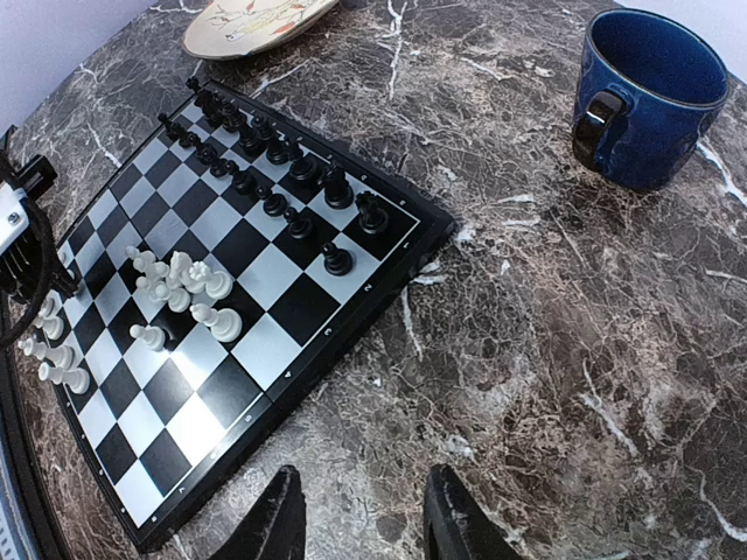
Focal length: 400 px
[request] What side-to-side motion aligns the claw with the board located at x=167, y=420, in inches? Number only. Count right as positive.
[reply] -4.7
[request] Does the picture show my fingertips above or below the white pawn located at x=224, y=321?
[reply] below
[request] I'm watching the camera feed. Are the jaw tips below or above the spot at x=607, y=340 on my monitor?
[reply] below
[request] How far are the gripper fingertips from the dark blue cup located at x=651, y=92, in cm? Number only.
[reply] 20.3
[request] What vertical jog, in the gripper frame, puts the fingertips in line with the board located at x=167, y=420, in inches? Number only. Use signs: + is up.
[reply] -3.2
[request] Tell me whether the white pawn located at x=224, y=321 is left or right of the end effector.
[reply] left
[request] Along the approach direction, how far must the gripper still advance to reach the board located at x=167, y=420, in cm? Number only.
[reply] 9.3
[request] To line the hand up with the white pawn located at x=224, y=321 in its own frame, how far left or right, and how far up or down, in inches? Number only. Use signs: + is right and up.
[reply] (-3.1, -1.1)
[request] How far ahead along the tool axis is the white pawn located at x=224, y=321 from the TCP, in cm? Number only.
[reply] 12.4
